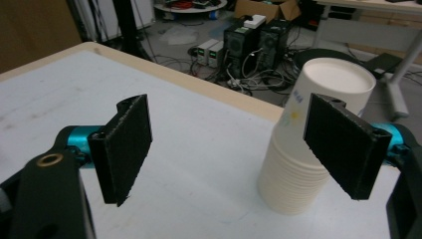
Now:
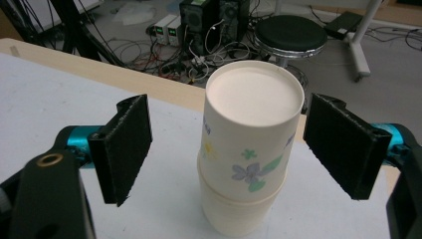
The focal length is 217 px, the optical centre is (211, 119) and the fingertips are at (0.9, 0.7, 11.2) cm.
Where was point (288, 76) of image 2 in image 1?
[361, 71]
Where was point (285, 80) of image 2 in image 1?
[358, 73]
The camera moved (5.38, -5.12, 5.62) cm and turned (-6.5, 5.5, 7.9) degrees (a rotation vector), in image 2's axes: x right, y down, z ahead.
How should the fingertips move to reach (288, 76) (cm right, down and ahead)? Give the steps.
Match in image 1: (361, 71)
Lens distortion: small
Without the rotation = (361, 71) rotated by (6.5, -5.5, -7.9) degrees = (328, 29)
Shift in y = 29 - 76 = -47 px
Pixels from centre = 29 - 119 = -90 px
Depth = (focal length · move down - pixels from centre · move ahead) / shift = (217 · (-5.12) - (-90) · 5.62) / (-47) = (-1111.04 - (-505.8)) / (-47) = -605.24 / (-47) = 12.9 cm
Right of the camera = (x - centre x) · depth / focal length = (288 - 211) · 12.9 / 217 = 4.6 cm
Down from the camera = (y - centre y) · depth / focal length = (76 - 119) · 12.9 / 217 = -2.6 cm
From the fingertips = (right, down, depth) - fingertips = (4.6, -2.6, 12.9) - (0.9, 0.7, 11.2) = (3.7, -3.3, 1.7) cm
Between the fingers? no
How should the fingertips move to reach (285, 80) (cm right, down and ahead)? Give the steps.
Match in image 1: (358, 73)
Lens distortion: small
Without the rotation = (358, 73) rotated by (6.5, -5.5, -7.9) degrees = (325, 32)
Shift in y = 32 - 80 = -48 px
Pixels from centre = 32 - 119 = -87 px
Depth = (focal length · move down - pixels from centre · move ahead) / shift = (217 · (-5.12) - (-87) · 5.62) / (-48) = (-1111.04 - (-488.94)) / (-48) = -622.1 / (-48) = 13.0 cm
Right of the camera = (x - centre x) · depth / focal length = (285 - 211) · 13.0 / 217 = 4.4 cm
Down from the camera = (y - centre y) · depth / focal length = (80 - 119) · 13.0 / 217 = -2.3 cm
From the fingertips = (right, down, depth) - fingertips = (4.4, -2.3, 13.0) - (0.9, 0.7, 11.2) = (3.5, -3.0, 1.8) cm
Between the fingers? no
